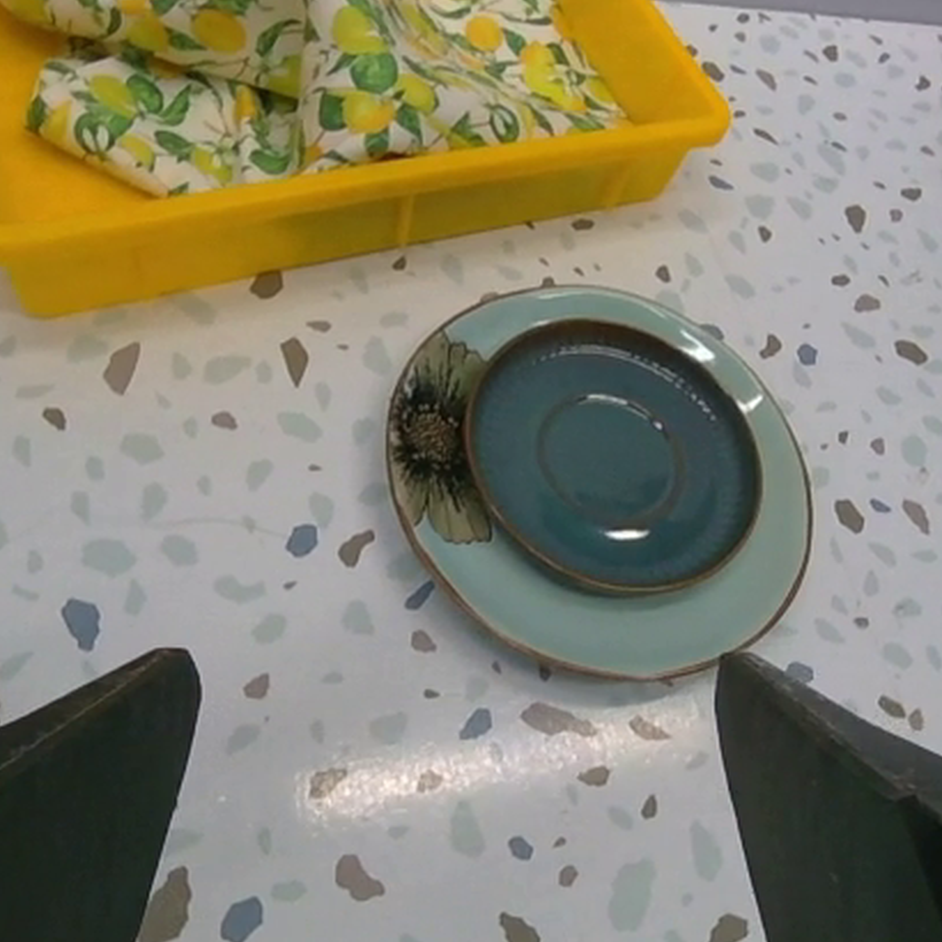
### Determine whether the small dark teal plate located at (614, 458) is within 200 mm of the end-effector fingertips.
No.

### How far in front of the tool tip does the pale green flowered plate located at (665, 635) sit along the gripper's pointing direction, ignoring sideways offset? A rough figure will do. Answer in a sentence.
Moving straight along its axis, the tool tip reaches the level of the pale green flowered plate located at (665, 635) after 131 mm.

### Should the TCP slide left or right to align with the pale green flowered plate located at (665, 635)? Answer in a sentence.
Relative to my fingers, the pale green flowered plate located at (665, 635) is on my right.

